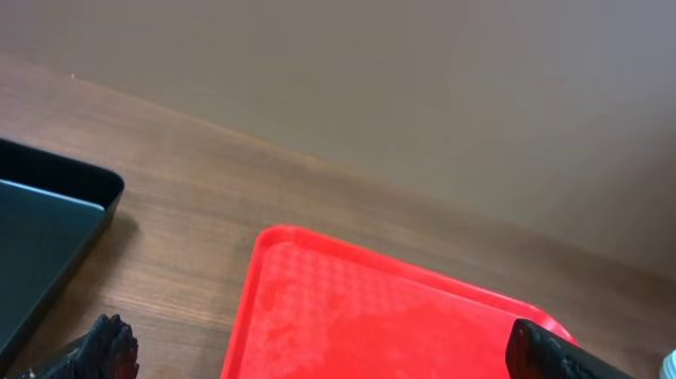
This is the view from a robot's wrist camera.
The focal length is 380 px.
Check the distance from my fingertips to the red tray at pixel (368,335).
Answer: About 27.5 centimeters.
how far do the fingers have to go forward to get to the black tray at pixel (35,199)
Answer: About 22.6 centimeters.
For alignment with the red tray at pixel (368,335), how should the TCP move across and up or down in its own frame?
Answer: Right 4.5 centimeters, down 19.0 centimeters.
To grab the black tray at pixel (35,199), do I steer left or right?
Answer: Left.
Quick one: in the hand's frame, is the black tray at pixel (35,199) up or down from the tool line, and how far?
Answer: Down 6.5 centimeters.
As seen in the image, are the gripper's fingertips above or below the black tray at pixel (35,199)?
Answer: Below.
